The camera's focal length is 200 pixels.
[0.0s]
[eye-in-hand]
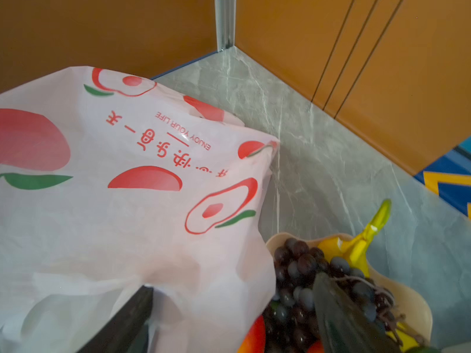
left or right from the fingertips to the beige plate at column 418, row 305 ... Right
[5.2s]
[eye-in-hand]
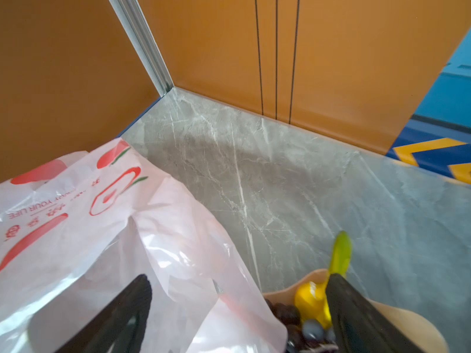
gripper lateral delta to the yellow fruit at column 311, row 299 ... 0.07 m right
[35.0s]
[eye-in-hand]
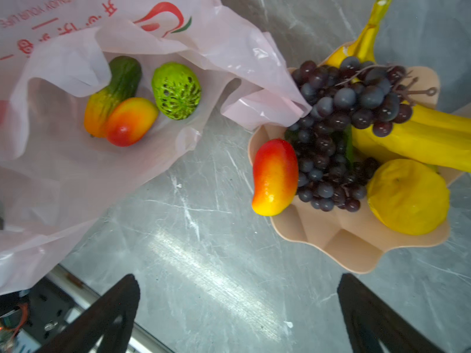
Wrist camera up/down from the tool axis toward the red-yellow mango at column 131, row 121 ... Up
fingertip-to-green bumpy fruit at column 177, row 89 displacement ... 0.09 m left / 0.06 m up / 0.22 m forward
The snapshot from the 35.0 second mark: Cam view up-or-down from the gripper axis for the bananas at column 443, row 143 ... Up
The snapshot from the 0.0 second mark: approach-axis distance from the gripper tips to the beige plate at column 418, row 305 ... 0.08 m
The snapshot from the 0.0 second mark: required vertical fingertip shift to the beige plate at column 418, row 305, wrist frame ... 0.14 m down
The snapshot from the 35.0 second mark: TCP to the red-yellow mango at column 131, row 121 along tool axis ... 0.22 m
